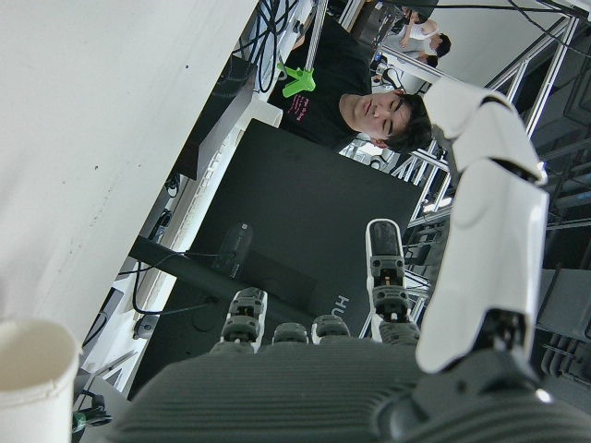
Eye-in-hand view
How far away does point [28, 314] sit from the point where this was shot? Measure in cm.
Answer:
It's roughly 36.2 centimetres from the lens.
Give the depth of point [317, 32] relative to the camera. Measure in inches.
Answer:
39.3 inches, roughly.
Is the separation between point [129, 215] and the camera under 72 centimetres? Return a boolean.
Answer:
true
